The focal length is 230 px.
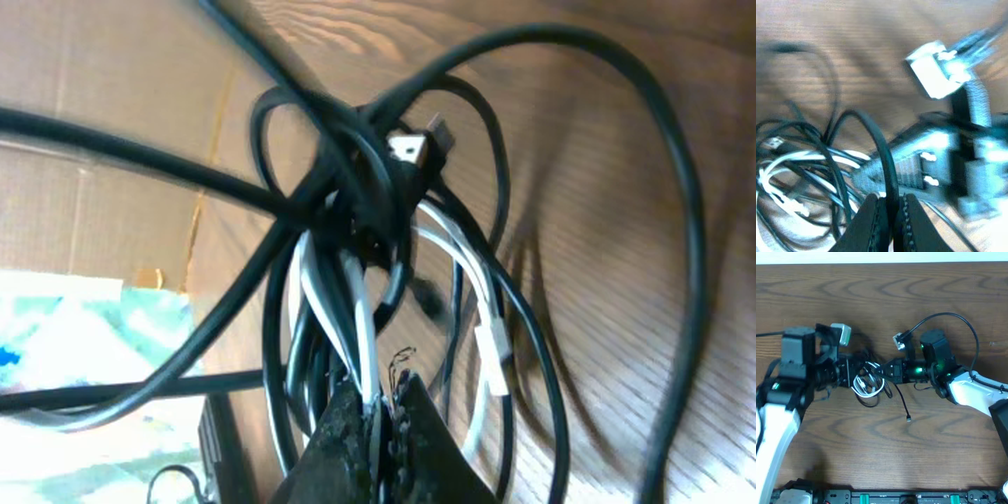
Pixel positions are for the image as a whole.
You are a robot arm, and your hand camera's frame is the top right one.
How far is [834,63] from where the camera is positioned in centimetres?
32.6

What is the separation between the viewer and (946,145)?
0.573 ft

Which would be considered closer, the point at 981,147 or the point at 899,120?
the point at 981,147

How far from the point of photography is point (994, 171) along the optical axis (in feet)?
0.53

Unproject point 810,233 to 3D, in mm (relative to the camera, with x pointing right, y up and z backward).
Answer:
(-79, -119, -255)

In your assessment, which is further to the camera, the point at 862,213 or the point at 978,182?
the point at 978,182

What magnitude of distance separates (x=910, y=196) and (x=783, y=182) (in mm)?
208

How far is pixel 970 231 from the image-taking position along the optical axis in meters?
0.36

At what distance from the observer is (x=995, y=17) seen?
583 mm

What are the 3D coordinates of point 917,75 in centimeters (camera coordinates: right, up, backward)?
(2.8, 4.0, -18.0)

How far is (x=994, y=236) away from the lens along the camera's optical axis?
38.1cm

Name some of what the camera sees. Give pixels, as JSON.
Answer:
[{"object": "black cable", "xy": [885, 153]}]

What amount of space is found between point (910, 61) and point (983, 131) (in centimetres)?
7.7

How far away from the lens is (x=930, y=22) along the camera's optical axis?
0.45 meters

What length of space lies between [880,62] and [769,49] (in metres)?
0.16

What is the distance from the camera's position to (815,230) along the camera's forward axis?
0.26 meters

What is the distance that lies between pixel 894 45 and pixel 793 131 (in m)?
0.22

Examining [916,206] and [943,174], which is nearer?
[916,206]
